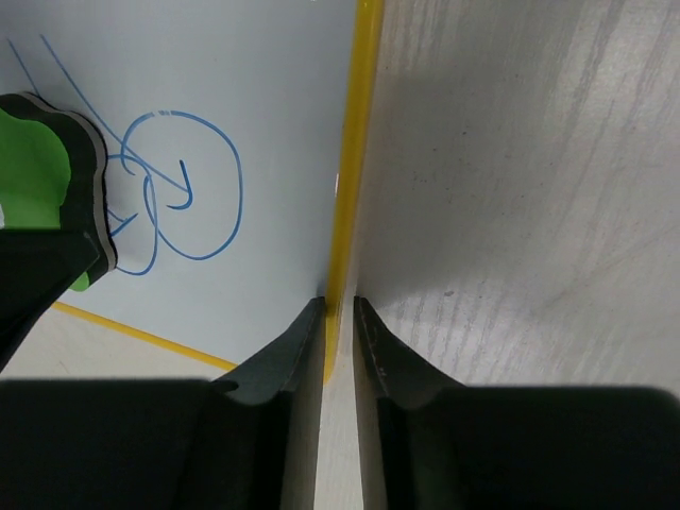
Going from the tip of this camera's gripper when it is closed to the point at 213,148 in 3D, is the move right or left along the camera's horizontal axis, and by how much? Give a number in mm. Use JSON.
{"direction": "left", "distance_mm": 40}

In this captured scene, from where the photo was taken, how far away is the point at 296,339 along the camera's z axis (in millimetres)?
102

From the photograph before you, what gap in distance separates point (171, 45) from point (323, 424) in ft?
0.53

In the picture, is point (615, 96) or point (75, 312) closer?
point (615, 96)

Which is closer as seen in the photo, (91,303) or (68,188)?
(68,188)

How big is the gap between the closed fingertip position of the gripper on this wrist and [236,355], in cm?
6.3

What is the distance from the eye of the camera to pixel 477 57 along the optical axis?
98 mm

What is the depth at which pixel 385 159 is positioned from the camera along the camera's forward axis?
0.12 m

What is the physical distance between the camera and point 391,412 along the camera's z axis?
0.145 ft

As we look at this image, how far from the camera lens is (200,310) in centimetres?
17.6

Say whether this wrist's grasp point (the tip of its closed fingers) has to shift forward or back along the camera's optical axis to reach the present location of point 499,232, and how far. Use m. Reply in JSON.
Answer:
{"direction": "back", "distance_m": 0.031}

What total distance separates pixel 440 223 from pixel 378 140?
30 mm

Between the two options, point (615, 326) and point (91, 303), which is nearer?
point (615, 326)

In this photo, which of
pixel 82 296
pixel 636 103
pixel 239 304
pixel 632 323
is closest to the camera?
pixel 636 103

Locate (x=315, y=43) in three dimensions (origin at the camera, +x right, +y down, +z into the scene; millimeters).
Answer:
(-7, -57, 108)

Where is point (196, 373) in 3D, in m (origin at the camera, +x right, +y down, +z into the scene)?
(-0.072, 0.056, 0.203)

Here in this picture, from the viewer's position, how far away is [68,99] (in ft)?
0.46

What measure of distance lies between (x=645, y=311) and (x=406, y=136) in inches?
3.34

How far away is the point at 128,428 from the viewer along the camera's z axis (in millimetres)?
33

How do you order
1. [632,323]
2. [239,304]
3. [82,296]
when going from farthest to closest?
[82,296], [239,304], [632,323]

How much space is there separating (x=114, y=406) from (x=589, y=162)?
0.11 meters

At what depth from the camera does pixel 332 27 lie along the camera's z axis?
4.12 inches

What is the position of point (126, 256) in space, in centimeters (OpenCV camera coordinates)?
(-9.0, -0.2, 17.3)

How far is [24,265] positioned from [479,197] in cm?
13.5

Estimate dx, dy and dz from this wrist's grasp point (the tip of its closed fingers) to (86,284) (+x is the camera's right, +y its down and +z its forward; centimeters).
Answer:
(-10.1, -0.8, 1.5)

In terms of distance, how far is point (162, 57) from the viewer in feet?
0.40

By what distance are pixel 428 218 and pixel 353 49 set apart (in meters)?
0.05
